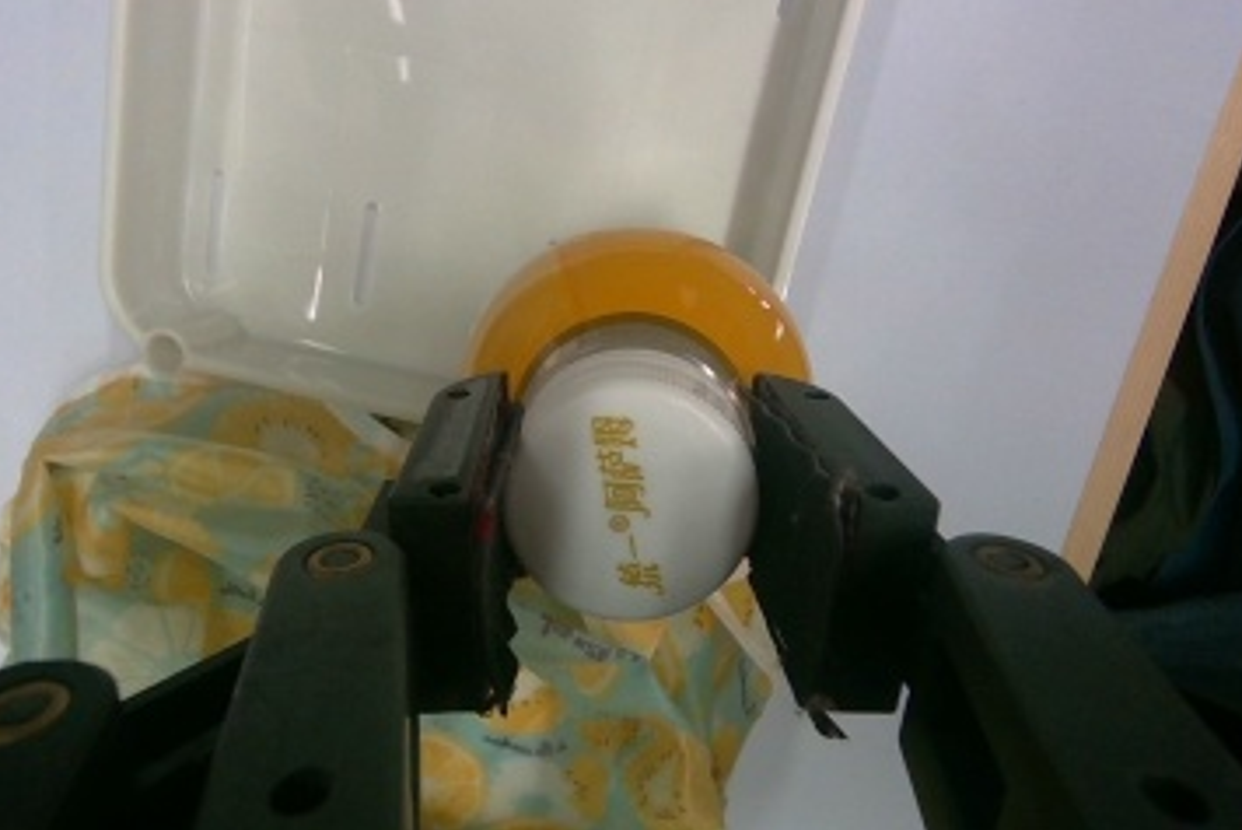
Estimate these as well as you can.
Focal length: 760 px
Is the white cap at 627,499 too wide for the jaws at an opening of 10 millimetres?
Yes
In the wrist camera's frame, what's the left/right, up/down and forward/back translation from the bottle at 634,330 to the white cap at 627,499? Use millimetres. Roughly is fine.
3 millimetres to the left, 23 millimetres down, 23 millimetres back
